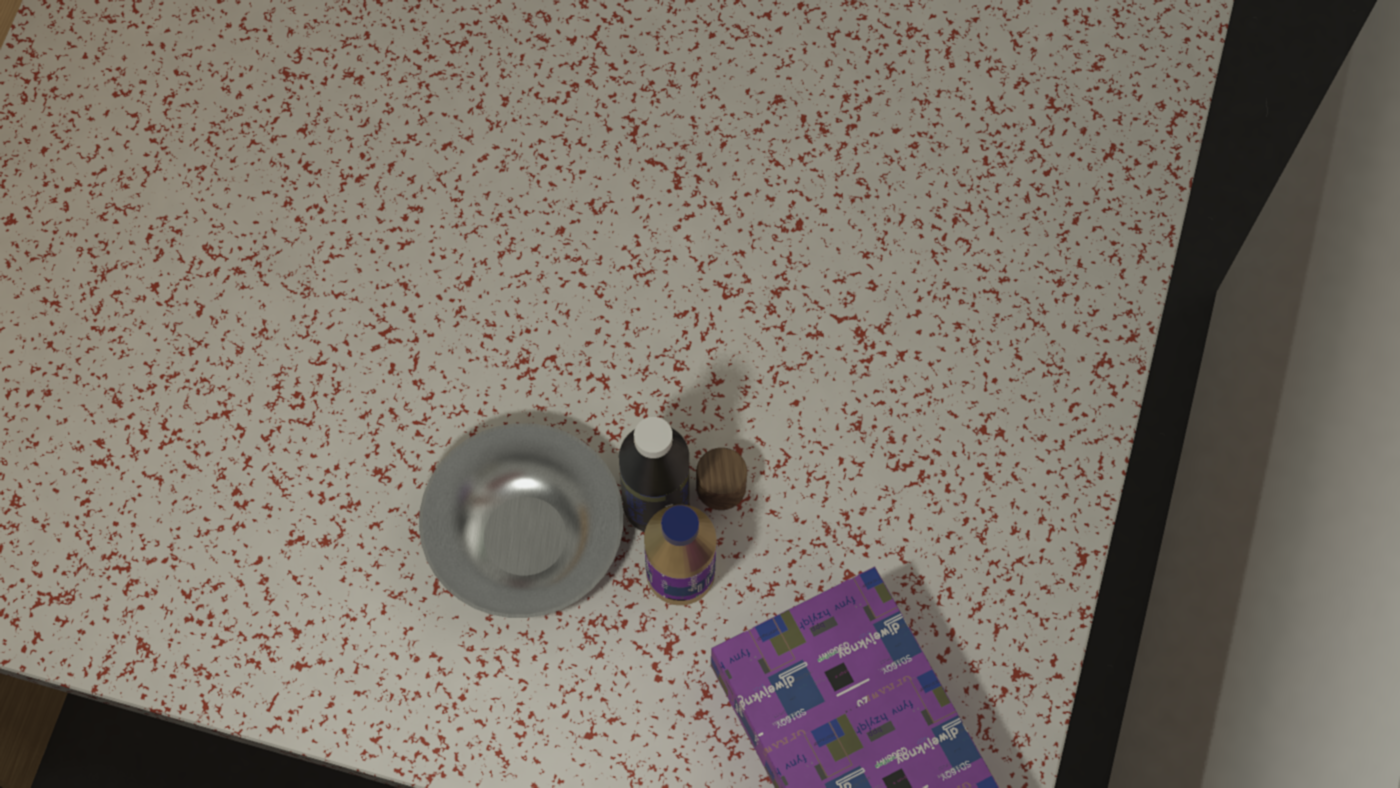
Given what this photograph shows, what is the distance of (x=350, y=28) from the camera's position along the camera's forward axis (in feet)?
6.895

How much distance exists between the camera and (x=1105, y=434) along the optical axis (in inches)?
77.24

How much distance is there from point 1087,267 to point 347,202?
0.669 m

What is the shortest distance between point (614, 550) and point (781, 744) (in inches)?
8.42

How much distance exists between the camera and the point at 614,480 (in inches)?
74.43

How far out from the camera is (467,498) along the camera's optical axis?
192.3 cm

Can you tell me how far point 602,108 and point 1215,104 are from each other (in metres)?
1.247

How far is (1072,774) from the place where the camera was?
106.71 inches

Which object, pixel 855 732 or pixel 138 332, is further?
pixel 138 332

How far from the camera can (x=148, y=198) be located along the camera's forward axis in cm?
203.8

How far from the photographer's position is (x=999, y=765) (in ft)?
6.097

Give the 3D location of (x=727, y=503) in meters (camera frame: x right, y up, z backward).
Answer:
(0.023, -0.093, -1.918)

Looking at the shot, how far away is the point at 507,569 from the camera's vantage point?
1.912m

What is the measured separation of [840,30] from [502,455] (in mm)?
525

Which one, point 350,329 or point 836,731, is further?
point 350,329

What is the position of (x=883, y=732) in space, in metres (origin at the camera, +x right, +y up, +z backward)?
(0.147, -0.271, -1.806)
